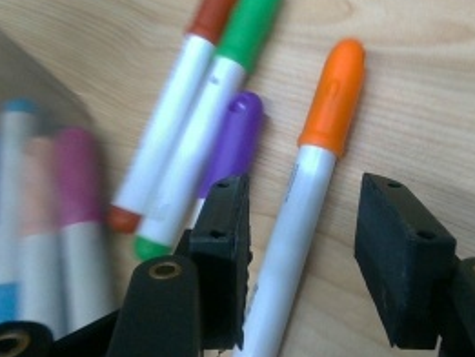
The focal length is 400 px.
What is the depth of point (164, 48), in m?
0.20
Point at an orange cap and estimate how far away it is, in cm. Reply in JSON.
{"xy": [332, 113], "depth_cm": 14.7}
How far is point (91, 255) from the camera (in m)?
0.16
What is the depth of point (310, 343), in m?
0.14
